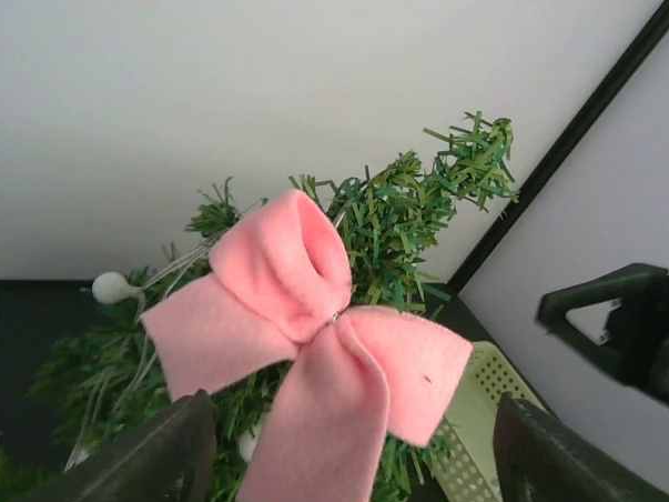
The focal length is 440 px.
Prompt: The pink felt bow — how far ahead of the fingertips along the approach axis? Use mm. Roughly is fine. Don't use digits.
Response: forty-three millimetres

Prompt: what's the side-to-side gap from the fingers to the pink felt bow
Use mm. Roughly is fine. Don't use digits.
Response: right by seven millimetres

